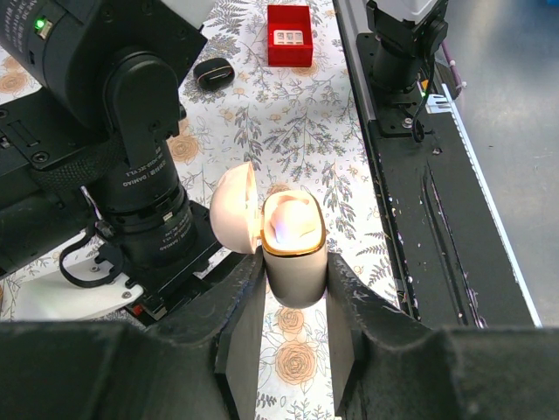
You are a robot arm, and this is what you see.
Q1. Is the point at x=271, y=107 nearer the camera than the point at x=143, y=104, or is it the reverse?
Options: the point at x=143, y=104 | the point at x=271, y=107
A1. the point at x=143, y=104

Q2. how far is the point at x=513, y=188 from the point at x=271, y=107 in real life
Options: 1915 mm | 330 mm | 593 mm | 1066 mm
A2. 330 mm

Q3. distance from the point at x=176, y=73 to the point at x=504, y=217?
Options: 409 mm | 603 mm | 889 mm
A3. 409 mm

Q4. The point at x=283, y=88 and the point at x=176, y=73: which of them is farther from the lens?
Options: the point at x=176, y=73 | the point at x=283, y=88
A4. the point at x=283, y=88

Q5. Please report the distance between the lens and the point at x=210, y=146.
Options: 285 mm | 483 mm
A5. 483 mm

Q6. Estimate the distance from the camera to the point at x=504, y=217.
Options: 433 mm | 229 mm
A6. 433 mm

Q7. How far back from the lens is the point at x=513, y=188?
Options: 453 mm | 977 mm
A7. 453 mm

Q8. The point at x=283, y=88 and the point at x=143, y=104: distance?
Options: 3951 mm | 386 mm | 1820 mm | 839 mm
A8. 386 mm

